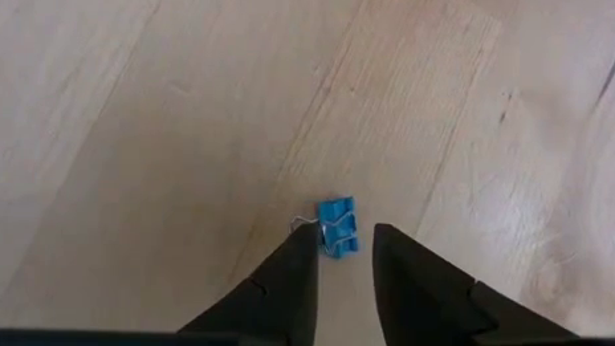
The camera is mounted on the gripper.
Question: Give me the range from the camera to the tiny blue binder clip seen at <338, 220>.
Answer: 4.7 inches

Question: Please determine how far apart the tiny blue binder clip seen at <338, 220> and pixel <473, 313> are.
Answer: 2.3 inches

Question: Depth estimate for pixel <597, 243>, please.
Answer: 6.3 inches

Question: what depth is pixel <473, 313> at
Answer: 2.5 inches

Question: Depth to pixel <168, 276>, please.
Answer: 4.2 inches

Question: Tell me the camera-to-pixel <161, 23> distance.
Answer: 4.1 inches

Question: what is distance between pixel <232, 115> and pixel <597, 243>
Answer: 5.6 inches

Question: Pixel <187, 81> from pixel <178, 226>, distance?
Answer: 1.4 inches

